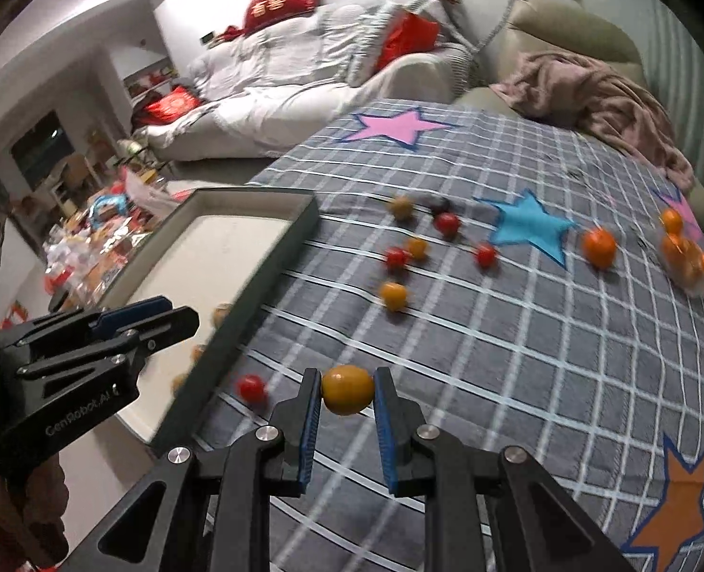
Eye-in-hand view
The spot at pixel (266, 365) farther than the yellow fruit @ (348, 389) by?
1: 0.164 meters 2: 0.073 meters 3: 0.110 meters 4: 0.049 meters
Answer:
3
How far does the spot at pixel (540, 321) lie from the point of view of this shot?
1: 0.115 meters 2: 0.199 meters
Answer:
2
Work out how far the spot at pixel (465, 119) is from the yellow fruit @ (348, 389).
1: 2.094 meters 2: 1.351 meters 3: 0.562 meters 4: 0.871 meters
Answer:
3
